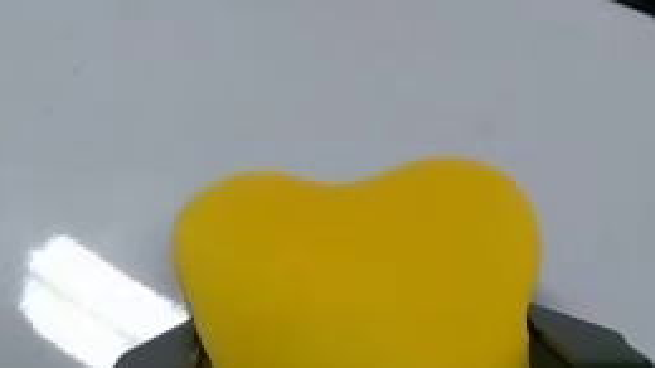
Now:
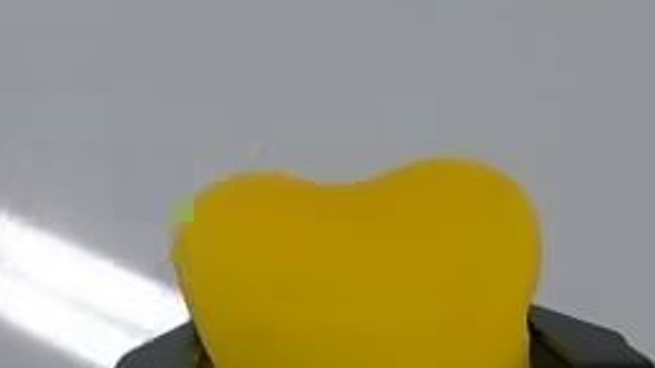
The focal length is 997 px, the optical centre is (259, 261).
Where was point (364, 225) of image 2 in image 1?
moved
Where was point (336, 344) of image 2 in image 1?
moved
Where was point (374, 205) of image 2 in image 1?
moved
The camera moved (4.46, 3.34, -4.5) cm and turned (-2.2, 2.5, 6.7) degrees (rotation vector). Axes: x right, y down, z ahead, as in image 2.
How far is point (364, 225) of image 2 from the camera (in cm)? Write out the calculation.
Match in image 1: it moved, so can't triangulate
Depth by eye: about 9.3 cm
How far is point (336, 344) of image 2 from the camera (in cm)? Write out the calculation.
Match in image 1: it moved, so can't triangulate
Depth by eye: about 8.9 cm
